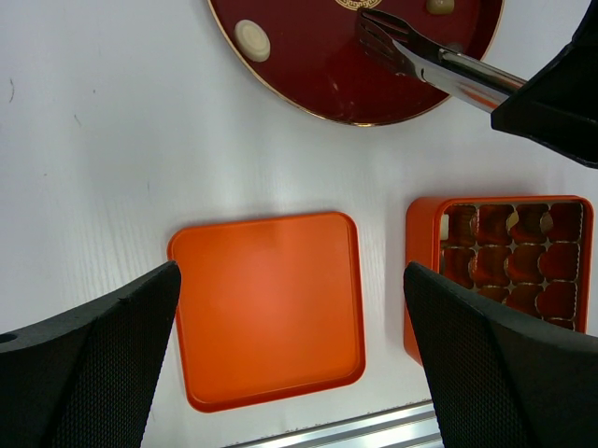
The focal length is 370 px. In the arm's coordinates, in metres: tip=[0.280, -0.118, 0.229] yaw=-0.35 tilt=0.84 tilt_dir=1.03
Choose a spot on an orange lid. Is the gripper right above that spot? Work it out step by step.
Orange lid: pixel (271, 315)
Going straight down, the gripper lands at: (248, 232)
Gap right in the picture ~ 0.022 m
Gap up in the picture ~ -0.084 m
Picture right, in the arm's axes = (cos(yaw), sin(yaw)) = (cos(-0.35), sin(-0.35)) = (0.939, -0.343)
Picture up, in the arm's axes = (-sin(yaw), cos(yaw)) = (0.343, 0.939)
Move = gap right * picture right + gap up * picture up = 0.022 * (0.939, -0.343) + (-0.084) * (0.343, 0.939) = (-0.008, -0.086) m
Goal = tip + move = (0.280, -0.118) + (-0.008, -0.086) = (0.272, -0.204) m
Length of the move = sqrt((-0.008)**2 + (-0.086)**2) = 0.086 m
Lined up (within 0.02 m)? 0.086 >= 0.02, so no
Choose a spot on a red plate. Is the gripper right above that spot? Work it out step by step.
Red plate: pixel (319, 69)
Going straight down, the gripper lands at: (248, 232)
Gap right in the picture ~ 0.067 m
Gap up in the picture ~ 0.158 m
Picture right, in the arm's axes = (cos(yaw), sin(yaw)) = (cos(-0.35), sin(-0.35)) = (0.939, -0.343)
Picture up, in the arm's axes = (-sin(yaw), cos(yaw)) = (0.343, 0.939)
Move = gap right * picture right + gap up * picture up = 0.067 * (0.939, -0.343) + 0.158 * (0.343, 0.939) = (0.117, 0.125) m
Goal = tip + move = (0.280, -0.118) + (0.117, 0.125) = (0.397, 0.007) m
Length of the move = sqrt(0.117**2 + 0.125**2) = 0.171 m
Lined up (within 0.02 m)? 0.171 >= 0.02, so no
